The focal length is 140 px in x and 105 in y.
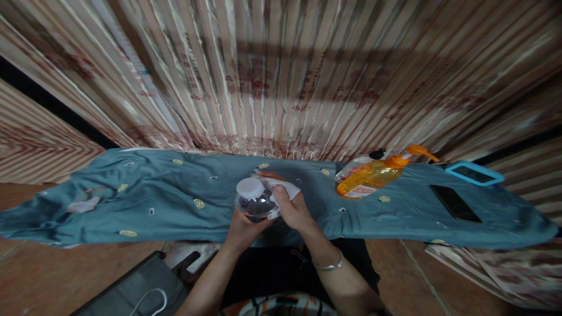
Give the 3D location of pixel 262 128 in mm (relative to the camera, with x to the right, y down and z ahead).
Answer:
(-92, -299, 955)

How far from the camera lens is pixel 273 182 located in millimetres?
235

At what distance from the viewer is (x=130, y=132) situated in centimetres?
91.9

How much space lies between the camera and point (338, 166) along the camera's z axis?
0.58 meters

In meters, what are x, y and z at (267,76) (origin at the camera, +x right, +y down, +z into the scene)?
(-0.044, -0.568, 0.704)

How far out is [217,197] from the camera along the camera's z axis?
42.7 cm

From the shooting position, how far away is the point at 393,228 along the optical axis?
41.2 cm

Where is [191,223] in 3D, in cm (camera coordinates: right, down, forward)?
(-22.3, 21.4, 36.8)

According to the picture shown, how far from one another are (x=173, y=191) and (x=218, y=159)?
19.2 centimetres

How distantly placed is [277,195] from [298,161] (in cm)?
38.1

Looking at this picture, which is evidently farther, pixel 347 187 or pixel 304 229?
pixel 347 187

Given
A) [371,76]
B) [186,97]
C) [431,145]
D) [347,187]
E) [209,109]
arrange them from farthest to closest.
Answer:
[431,145]
[209,109]
[186,97]
[371,76]
[347,187]

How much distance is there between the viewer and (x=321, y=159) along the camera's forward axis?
1.08 metres

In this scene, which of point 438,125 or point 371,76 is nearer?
point 371,76

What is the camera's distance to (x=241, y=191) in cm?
21.2

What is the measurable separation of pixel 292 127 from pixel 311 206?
0.71 metres

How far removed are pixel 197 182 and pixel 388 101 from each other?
1058 mm

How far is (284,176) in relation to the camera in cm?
52.7

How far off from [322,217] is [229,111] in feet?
2.94

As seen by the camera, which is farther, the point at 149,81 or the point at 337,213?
the point at 149,81

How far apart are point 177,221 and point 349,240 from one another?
1.684 ft

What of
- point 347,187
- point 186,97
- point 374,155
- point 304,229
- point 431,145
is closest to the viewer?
point 304,229

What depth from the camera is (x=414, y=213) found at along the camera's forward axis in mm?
456
